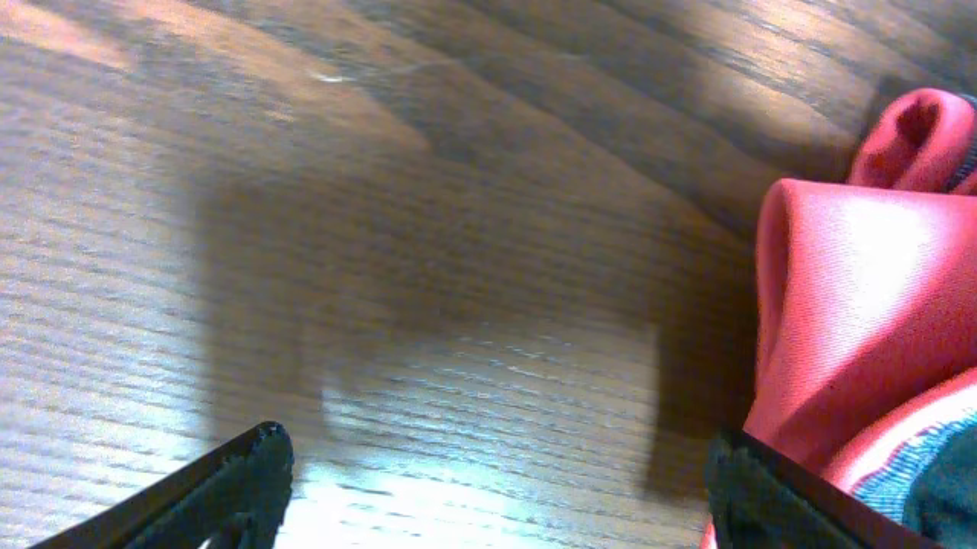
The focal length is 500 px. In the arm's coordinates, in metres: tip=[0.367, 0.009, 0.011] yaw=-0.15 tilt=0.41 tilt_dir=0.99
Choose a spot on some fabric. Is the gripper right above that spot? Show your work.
Fabric: pixel (866, 243)
Going straight down, the gripper lands at: (471, 409)
Gap right in the image ≈ 0.076 m
Gap up in the image ≈ 0.041 m
Image right, in the arm's axes = (cos(yaw), sin(yaw)) = (cos(-0.15), sin(-0.15)) = (0.989, -0.149)
Image up, in the arm's axes = (-sin(yaw), cos(yaw)) = (0.149, 0.989)
Move = gap right × image right + gap up × image up = 0.076 × (0.989, -0.149) + 0.041 × (0.149, 0.989) = (0.081, 0.029) m
New position = tip + move = (0.367, 0.009) + (0.081, 0.029) = (0.448, 0.038) m
Length of the move = √(0.081² + 0.029²) = 0.086 m
Lined up (within 0.02 m)? 0.086 ≥ 0.02, so no
